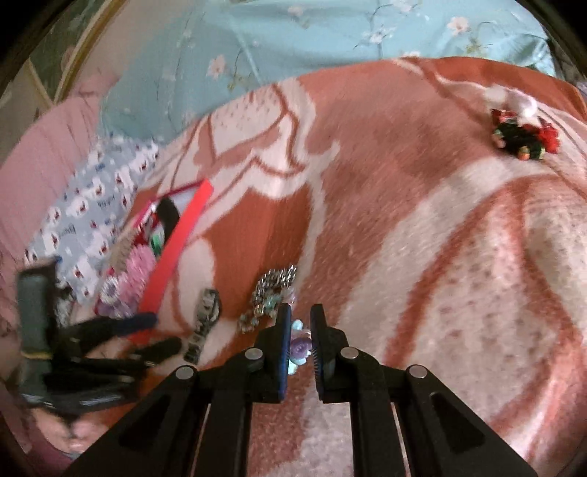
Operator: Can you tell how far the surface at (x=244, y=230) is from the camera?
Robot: Roughly 285 millimeters.
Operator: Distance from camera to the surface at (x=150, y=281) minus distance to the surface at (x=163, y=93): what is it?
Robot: Roughly -175 millimeters.
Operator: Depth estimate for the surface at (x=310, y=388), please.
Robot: Roughly 129 millimeters.
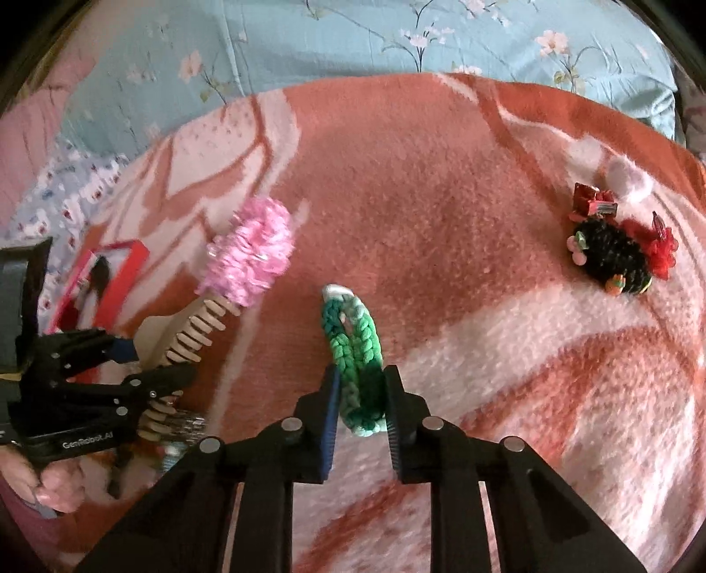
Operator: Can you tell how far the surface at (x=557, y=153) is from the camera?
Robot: Roughly 189 millimeters.
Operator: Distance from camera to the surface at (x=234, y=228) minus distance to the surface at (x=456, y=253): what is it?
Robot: Roughly 39 millimeters.
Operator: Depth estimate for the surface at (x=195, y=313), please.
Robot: Roughly 163 millimeters.
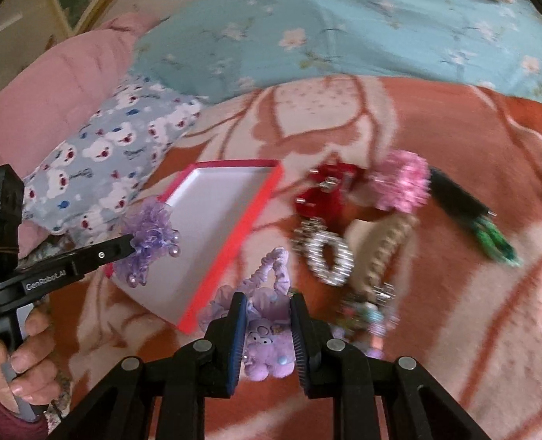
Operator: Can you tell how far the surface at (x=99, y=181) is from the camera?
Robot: Roughly 443 millimeters.
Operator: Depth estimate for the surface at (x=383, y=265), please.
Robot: Roughly 225 millimeters.
